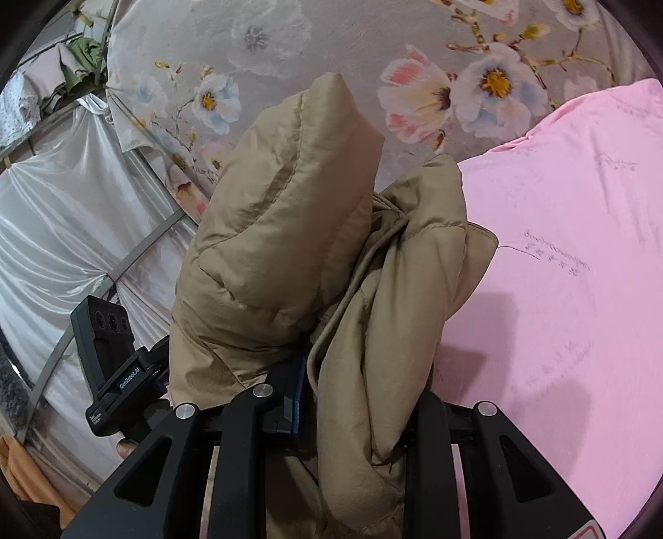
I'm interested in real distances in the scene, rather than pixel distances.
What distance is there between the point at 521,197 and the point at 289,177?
38.3cm

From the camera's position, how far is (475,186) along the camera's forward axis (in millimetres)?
395

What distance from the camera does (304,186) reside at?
7.9 centimetres

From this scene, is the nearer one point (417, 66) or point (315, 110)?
point (315, 110)

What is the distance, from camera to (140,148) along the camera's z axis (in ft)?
1.883

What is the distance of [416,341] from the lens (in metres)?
0.073

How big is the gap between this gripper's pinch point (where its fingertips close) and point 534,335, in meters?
0.201

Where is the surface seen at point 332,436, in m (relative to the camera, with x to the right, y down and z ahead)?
(0.000, 0.048, 0.068)

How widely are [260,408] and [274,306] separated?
37mm

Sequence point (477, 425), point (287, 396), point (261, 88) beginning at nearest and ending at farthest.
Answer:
point (477, 425) → point (287, 396) → point (261, 88)

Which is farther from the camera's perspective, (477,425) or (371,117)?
(371,117)

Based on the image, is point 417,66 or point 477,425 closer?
point 477,425

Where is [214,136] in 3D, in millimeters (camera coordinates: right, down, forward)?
(-323, -388, 571)

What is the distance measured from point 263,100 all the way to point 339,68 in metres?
0.190

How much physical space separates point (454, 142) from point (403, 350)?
0.547 meters

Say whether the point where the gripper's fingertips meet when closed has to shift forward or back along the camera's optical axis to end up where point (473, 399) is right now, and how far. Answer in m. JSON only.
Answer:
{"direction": "forward", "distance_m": 0.065}

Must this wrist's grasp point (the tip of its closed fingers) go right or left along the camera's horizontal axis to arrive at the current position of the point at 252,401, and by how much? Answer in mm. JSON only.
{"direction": "left", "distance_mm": 27}

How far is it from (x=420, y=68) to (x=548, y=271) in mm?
409

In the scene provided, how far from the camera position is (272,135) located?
8.6 centimetres

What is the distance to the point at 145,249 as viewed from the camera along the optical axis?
63.3 centimetres

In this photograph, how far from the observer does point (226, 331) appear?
95mm

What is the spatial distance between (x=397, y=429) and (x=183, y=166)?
903mm

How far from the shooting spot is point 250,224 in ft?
0.284

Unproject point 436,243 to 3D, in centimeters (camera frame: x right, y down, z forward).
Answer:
(3.4, -1.2, 7.9)

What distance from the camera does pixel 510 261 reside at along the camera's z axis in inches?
10.45

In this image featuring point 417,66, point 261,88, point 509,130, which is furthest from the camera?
point 261,88

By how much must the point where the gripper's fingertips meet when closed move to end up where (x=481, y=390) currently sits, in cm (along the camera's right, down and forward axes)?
(13.7, 6.8, 6.5)
